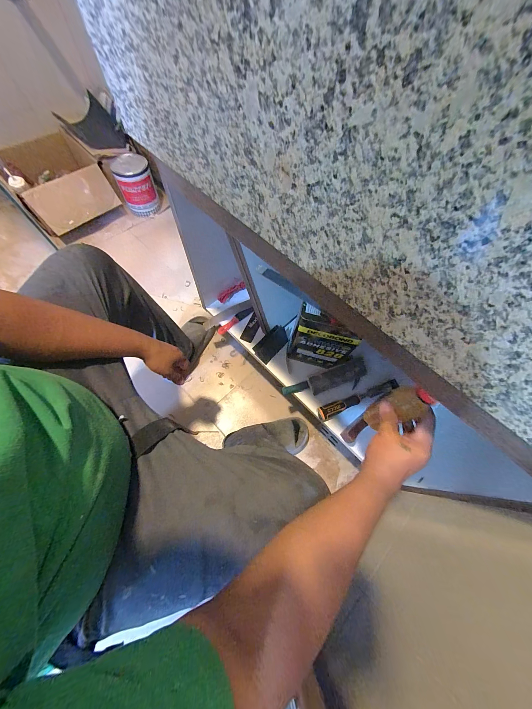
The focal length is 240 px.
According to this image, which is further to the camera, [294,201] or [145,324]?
[145,324]

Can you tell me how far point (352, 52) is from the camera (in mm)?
141

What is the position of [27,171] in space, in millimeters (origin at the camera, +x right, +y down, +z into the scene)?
(-1196, -917, 1213)

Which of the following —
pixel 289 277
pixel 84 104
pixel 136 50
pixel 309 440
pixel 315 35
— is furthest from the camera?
pixel 84 104

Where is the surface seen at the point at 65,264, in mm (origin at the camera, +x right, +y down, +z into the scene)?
(-384, -172, 465)

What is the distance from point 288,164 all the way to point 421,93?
4.37 inches

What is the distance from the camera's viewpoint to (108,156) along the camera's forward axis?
3.774ft

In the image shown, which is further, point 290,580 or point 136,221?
point 136,221

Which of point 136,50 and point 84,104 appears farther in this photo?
point 84,104

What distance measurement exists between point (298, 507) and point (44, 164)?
186.3 centimetres

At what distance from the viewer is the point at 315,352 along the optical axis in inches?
27.14

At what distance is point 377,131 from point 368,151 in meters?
0.012

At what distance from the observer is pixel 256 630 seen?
0.666ft

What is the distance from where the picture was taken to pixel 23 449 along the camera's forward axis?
19.9 cm

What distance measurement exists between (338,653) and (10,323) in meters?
0.696

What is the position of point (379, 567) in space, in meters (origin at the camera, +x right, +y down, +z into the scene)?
(0.222, 0.418, 0.477)

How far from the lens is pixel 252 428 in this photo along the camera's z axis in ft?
2.496

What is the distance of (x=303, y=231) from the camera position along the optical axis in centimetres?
25.5

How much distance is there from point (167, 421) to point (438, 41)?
473mm

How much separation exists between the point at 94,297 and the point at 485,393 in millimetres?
607

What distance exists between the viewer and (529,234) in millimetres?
136

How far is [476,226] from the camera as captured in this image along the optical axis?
15.1cm

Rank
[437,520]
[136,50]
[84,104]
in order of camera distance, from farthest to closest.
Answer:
[84,104] → [437,520] → [136,50]
